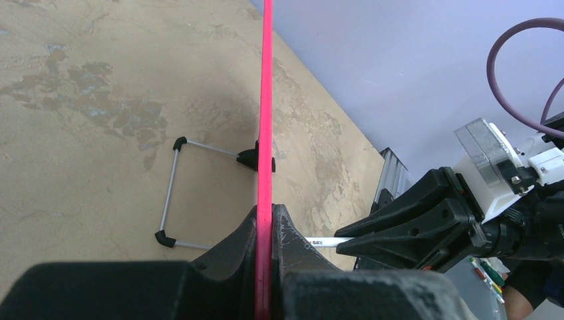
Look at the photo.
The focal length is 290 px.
From the camera's viewpoint, is the surface at (455,159) closer in than the surface at (465,31)? Yes or no? Answer: no
nearer the camera? the surface at (506,237) or the surface at (516,133) Answer: the surface at (506,237)
The surface at (42,191) vs the surface at (140,29), which is nearer the lens? Answer: the surface at (42,191)
Say whether the surface at (453,89) is located less than 200 cm from the camera that shot this. Yes or no? Answer: yes
Calculate the distance from the surface at (506,237) to the surface at (516,133). Answer: 62.8 cm
